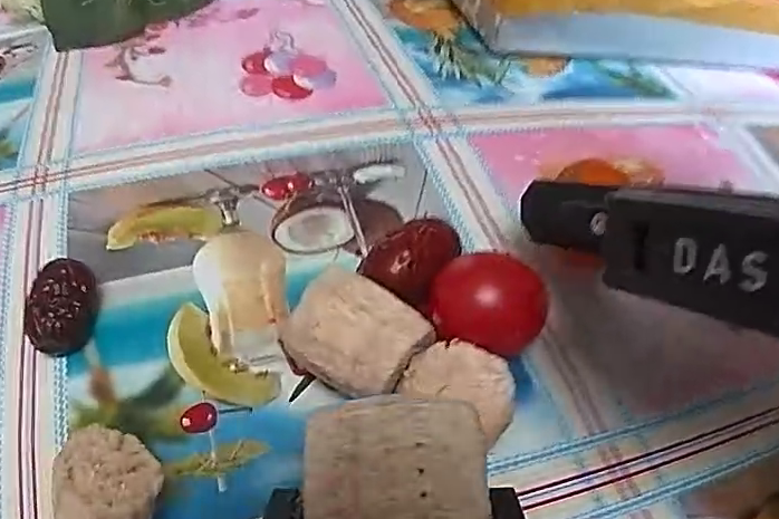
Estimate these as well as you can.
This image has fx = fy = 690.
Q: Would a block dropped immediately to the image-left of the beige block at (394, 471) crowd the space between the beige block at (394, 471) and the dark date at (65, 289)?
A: Yes.
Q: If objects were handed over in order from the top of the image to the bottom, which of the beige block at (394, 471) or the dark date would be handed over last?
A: The beige block.
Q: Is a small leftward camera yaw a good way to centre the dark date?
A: Yes.
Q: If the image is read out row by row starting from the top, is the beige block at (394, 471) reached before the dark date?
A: No.
